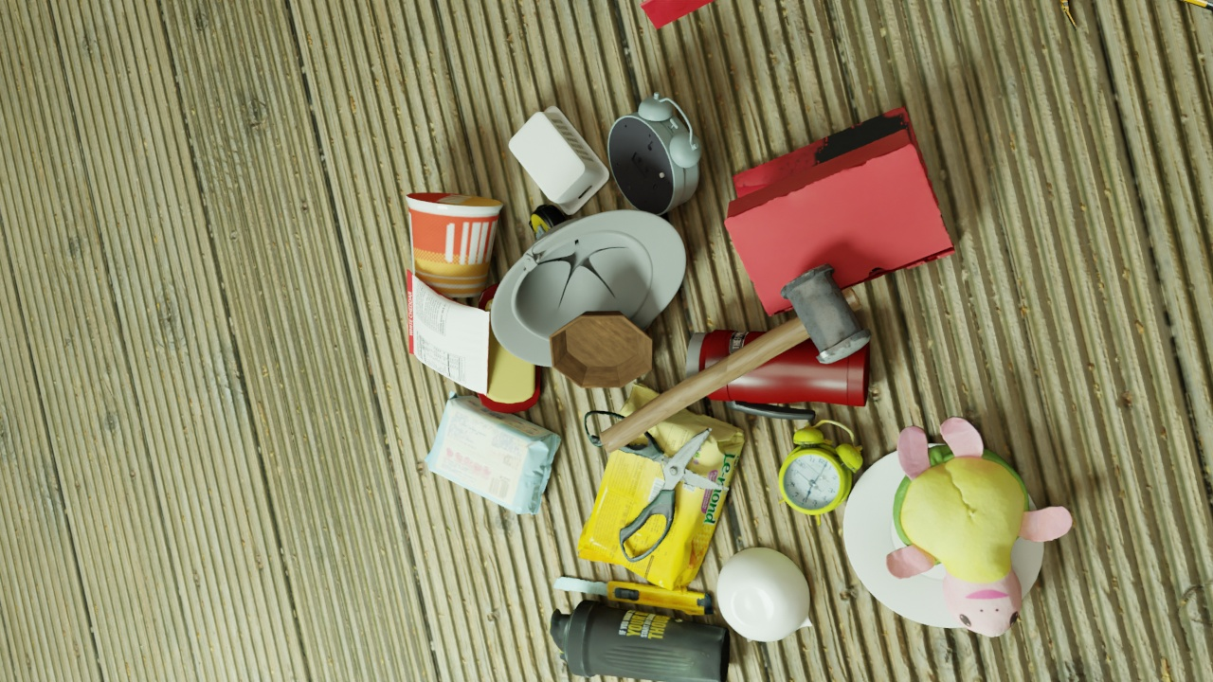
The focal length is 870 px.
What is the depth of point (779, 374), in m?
0.967
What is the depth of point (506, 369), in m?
1.125
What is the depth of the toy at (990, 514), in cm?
91.7
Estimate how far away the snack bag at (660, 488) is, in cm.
108.5
